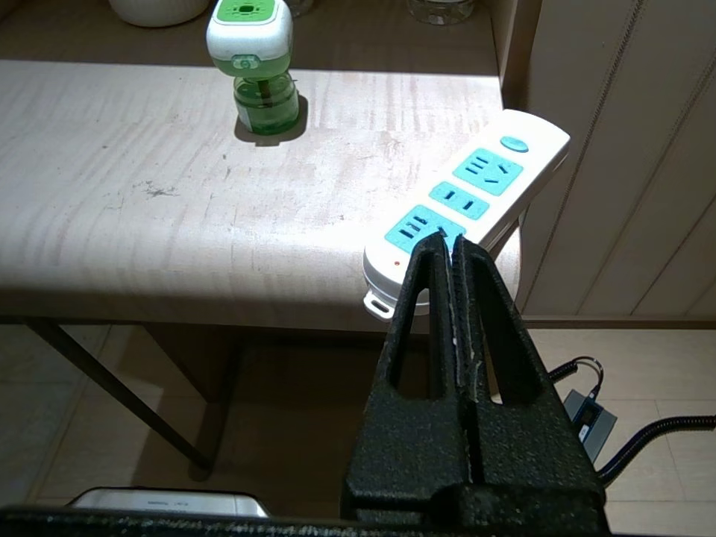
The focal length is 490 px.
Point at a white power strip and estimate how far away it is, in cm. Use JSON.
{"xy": [468, 202], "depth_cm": 26.9}
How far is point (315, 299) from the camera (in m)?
0.302
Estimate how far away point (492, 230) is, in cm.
26.3
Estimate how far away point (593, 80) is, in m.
0.629
